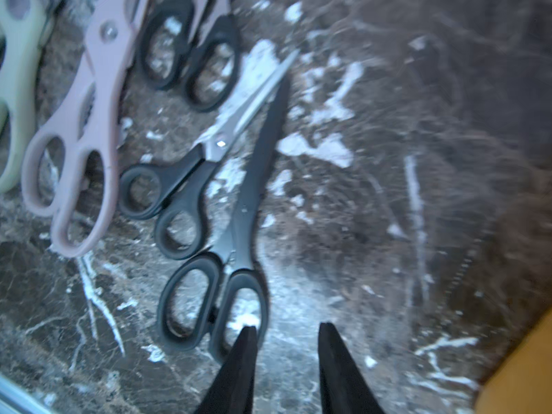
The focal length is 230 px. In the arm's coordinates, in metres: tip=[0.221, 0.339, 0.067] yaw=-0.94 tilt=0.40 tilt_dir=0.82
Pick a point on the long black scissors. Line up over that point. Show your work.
Long black scissors: at (218, 32)
Where the gripper would land: (291, 284)
Offset right in the image ≈ -0.043 m
Offset up in the image ≈ 0.140 m
Image right, in the arm's axes = (cos(yaw), sin(yaw)) = (cos(-0.94), sin(-0.94)) = (0.590, -0.808)
Image up, in the arm's axes = (-sin(yaw), cos(yaw)) = (0.808, 0.590)
Move = offset right × image right + offset up × image up = -0.043 × (0.590, -0.808) + 0.140 × (0.808, 0.590) = (0.088, 0.117) m
Goal = tip + move = (0.221, 0.339) + (0.088, 0.117) = (0.309, 0.456) m
Distance to move = √(0.088² + 0.117²) = 0.146 m
Lined up already (within 0.02 m)? 0.146 ≥ 0.02, so no
